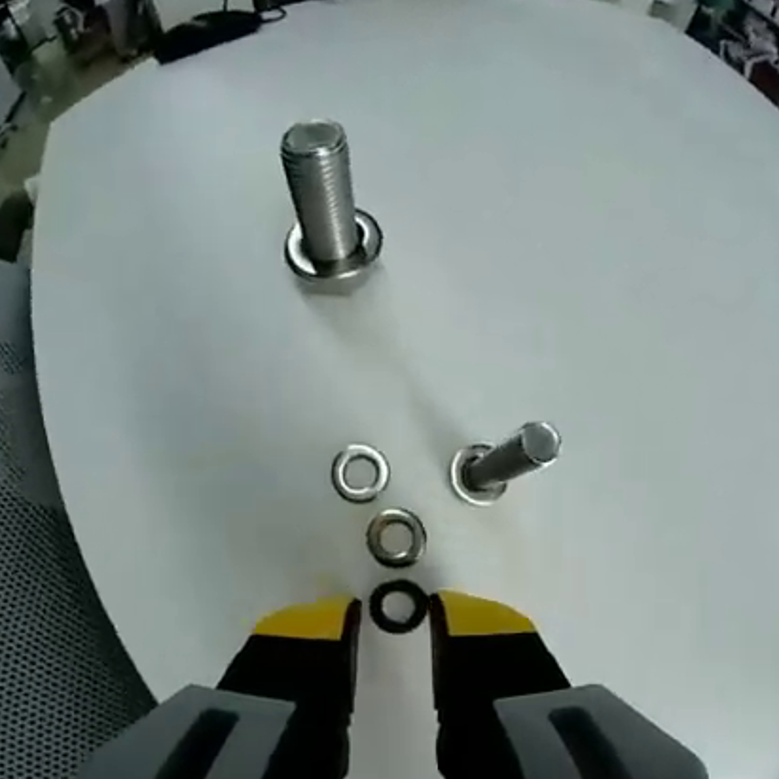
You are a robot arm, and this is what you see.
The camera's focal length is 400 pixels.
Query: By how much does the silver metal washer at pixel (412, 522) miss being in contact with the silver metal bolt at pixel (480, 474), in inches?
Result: 0.6
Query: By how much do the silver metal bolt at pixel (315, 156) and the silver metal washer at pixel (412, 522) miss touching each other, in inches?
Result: 3.4
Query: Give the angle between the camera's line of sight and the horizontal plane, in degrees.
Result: 72
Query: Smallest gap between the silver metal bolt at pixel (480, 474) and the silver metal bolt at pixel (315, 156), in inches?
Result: 3.0
